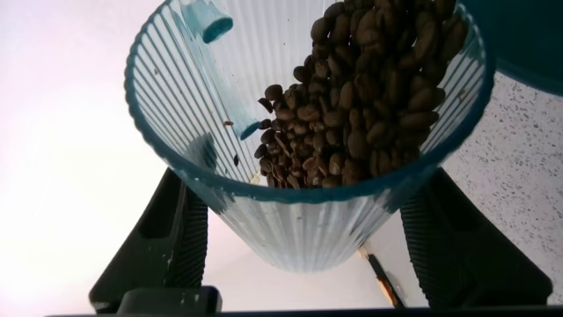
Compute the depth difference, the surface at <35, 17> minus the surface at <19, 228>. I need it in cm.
-26.0cm
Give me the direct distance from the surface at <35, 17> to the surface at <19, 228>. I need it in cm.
49.8cm
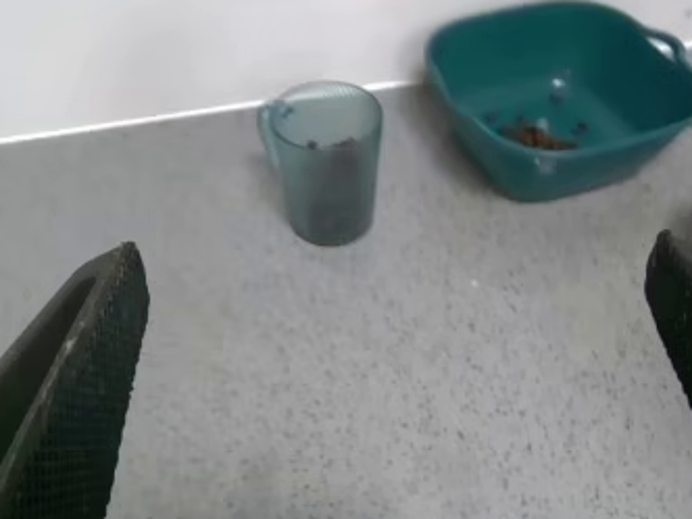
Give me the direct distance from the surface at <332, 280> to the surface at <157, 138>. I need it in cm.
25.9cm
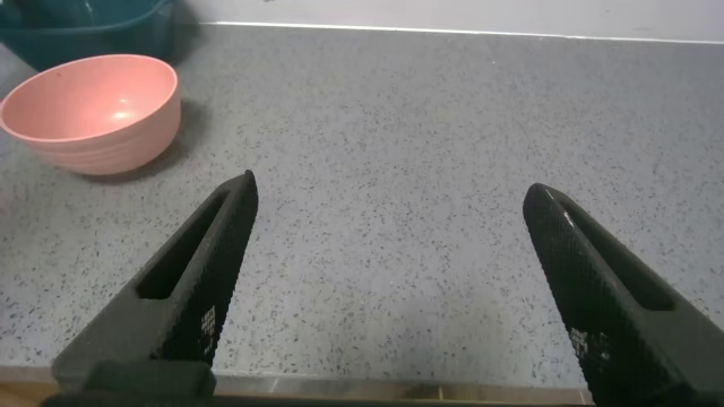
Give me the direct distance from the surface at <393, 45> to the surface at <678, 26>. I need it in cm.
46.3cm
